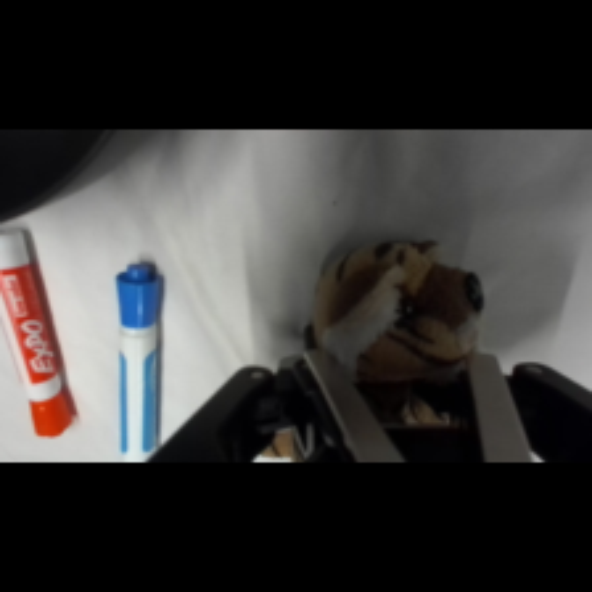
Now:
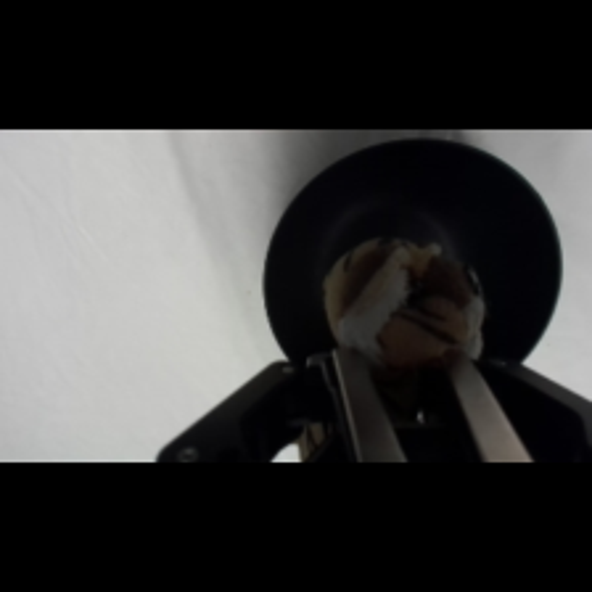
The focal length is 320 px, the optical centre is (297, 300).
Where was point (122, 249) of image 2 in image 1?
out of view
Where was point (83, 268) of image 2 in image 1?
out of view
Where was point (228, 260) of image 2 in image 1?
out of view
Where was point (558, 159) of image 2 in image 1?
out of view
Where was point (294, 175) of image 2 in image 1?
out of view
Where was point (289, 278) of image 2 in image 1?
out of view
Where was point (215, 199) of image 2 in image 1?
out of view
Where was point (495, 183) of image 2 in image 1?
out of view
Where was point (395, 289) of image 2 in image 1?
moved
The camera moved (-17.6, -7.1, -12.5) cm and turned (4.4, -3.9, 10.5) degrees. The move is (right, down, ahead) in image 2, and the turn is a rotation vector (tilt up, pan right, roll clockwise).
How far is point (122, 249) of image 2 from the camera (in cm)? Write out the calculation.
Same point in image 1: out of view, so can't triangulate
Estimated depth ≈ 27.2 cm
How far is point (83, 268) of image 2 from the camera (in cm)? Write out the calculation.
Same point in image 1: out of view, so can't triangulate
Estimated depth ≈ 28.2 cm
